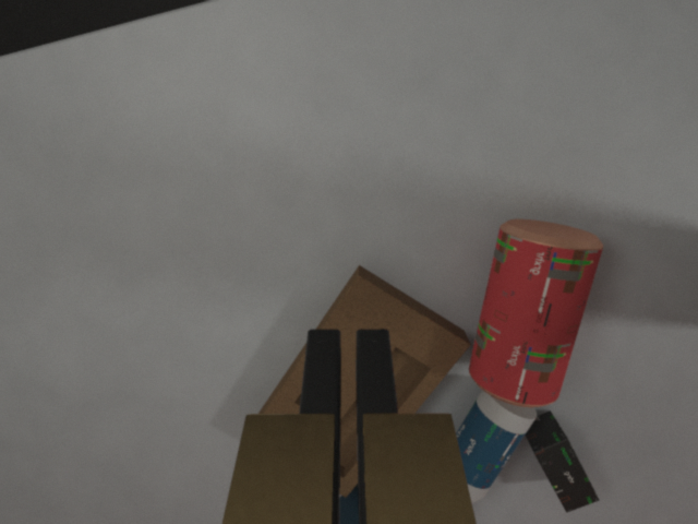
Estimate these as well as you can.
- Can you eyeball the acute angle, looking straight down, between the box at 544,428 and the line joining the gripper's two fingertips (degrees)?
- Approximately 60°
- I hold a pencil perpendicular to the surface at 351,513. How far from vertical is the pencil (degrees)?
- Approximately 90°
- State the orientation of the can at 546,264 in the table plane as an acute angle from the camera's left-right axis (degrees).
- Approximately 84°
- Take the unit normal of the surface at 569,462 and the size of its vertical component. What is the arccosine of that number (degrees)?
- Approximately 0°
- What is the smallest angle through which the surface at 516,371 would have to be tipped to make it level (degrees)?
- Approximately 22°
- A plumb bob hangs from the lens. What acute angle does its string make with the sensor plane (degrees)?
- Approximately 72°
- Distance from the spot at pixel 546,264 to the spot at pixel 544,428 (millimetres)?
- Approximately 168 millimeters
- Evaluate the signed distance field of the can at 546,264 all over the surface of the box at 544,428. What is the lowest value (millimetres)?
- Approximately 46 millimeters
